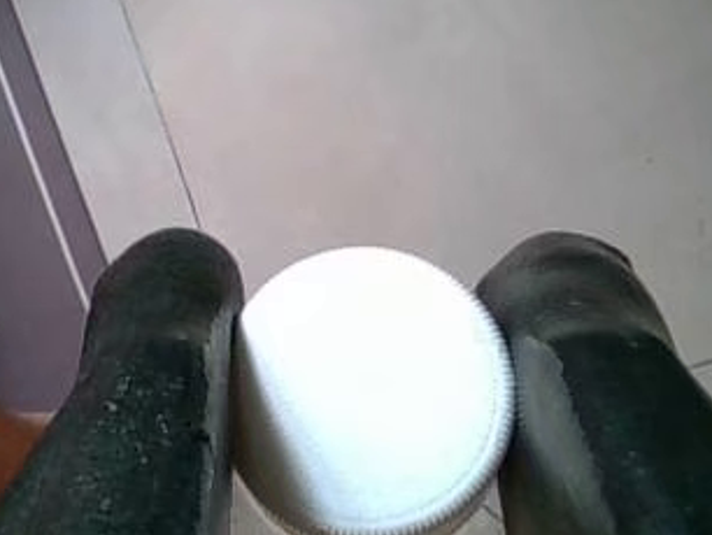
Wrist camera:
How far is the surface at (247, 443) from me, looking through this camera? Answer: ~0.085m
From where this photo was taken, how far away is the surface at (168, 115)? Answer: ~0.702m
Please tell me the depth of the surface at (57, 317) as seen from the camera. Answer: ~0.755m
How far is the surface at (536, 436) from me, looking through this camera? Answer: ~0.079m
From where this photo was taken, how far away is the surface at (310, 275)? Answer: ~0.093m
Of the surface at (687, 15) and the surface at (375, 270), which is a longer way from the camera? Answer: the surface at (687, 15)
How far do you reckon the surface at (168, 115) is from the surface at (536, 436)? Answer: ~0.655m
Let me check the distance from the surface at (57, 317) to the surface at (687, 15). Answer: ~0.515m
